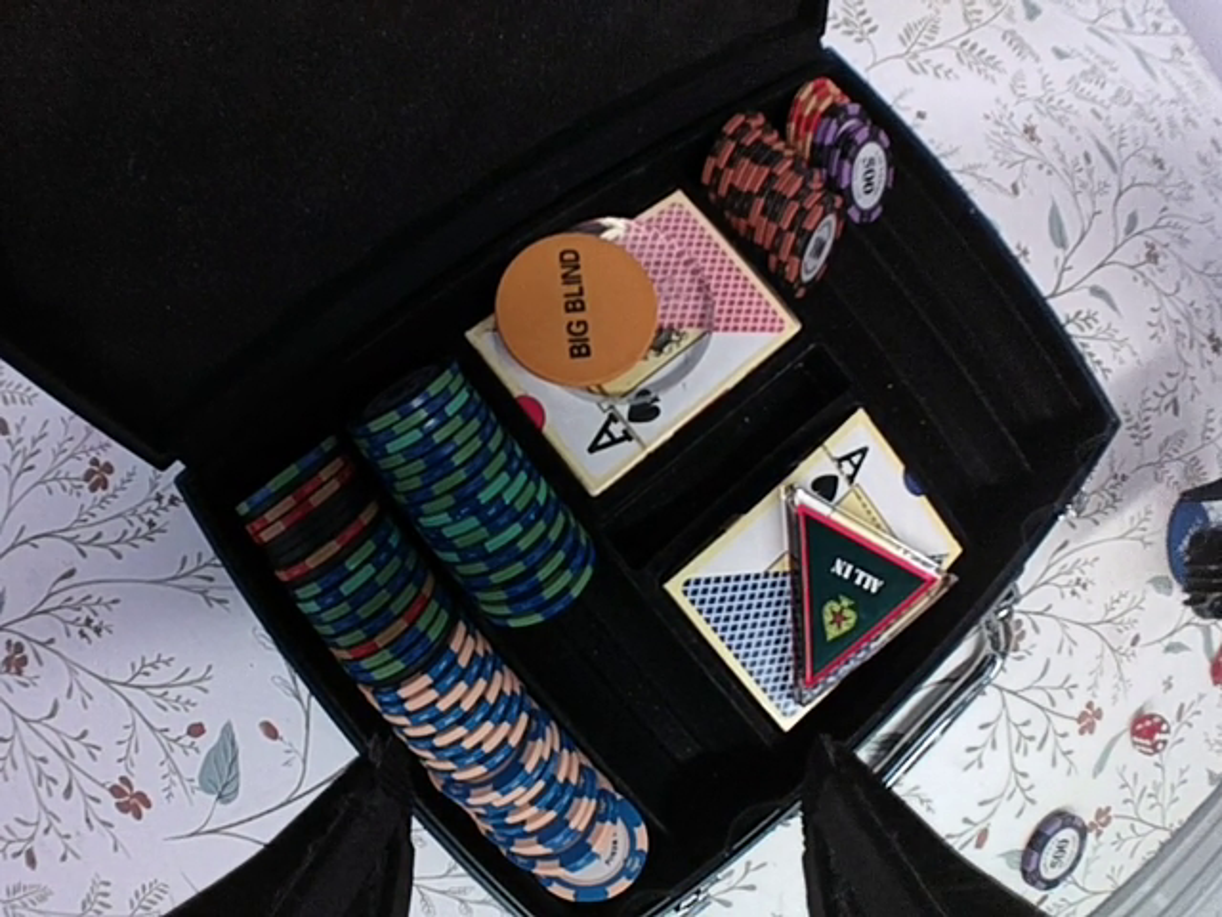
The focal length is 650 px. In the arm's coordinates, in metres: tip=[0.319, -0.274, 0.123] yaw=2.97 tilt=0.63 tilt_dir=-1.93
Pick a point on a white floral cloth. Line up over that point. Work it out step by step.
White floral cloth: at (163, 740)
Where the gripper would land: (565, 672)
Offset right in the picture ≈ -0.151 m
Offset up in the picture ≈ -0.039 m
Picture right, in the arm's axes = (cos(yaw), sin(yaw)) = (cos(2.97), sin(2.97)) = (-0.985, 0.171)
Picture up, in the arm's axes = (-sin(yaw), cos(yaw)) = (-0.171, -0.985)
Move = offset right × picture right + offset up × picture up = -0.151 × (-0.985, 0.171) + (-0.039) × (-0.171, -0.985) = (0.155, 0.013) m
New position = tip + move = (0.319, -0.274) + (0.155, 0.013) = (0.474, -0.261) m
Length of the move = √(0.155² + 0.013²) = 0.156 m
Lined up already (within 0.02 m)? 0.156 ≥ 0.02, so no
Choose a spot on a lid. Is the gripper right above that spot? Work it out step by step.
Lid: at (235, 176)
Where the gripper would land: (565, 672)
Offset right in the picture ≈ -0.090 m
Offset up in the picture ≈ 0.126 m
Picture right, in the arm's axes = (cos(yaw), sin(yaw)) = (cos(2.97), sin(2.97)) = (-0.985, 0.171)
Picture up, in the arm's axes = (-sin(yaw), cos(yaw)) = (-0.171, -0.985)
Move = offset right × picture right + offset up × picture up = -0.090 × (-0.985, 0.171) + 0.126 × (-0.171, -0.985) = (0.067, -0.140) m
New position = tip + move = (0.319, -0.274) + (0.067, -0.140) = (0.386, -0.414) m
Length of the move = √(0.067² + (-0.140)²) = 0.155 m
Lined up (within 0.02 m)? 0.155 ≥ 0.02, so no
